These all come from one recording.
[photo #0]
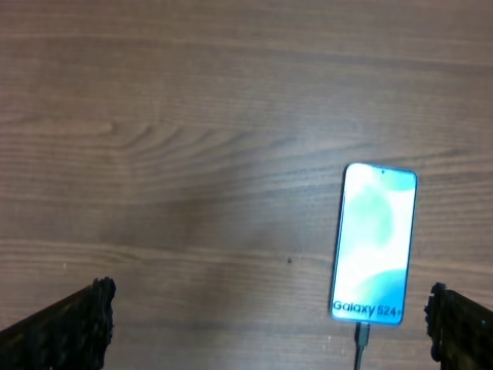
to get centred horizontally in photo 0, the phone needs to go left.
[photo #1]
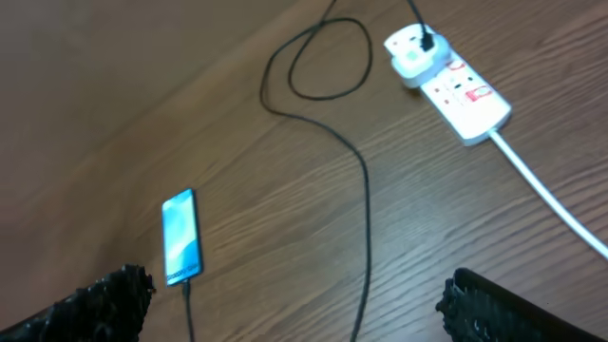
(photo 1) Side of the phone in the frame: left.
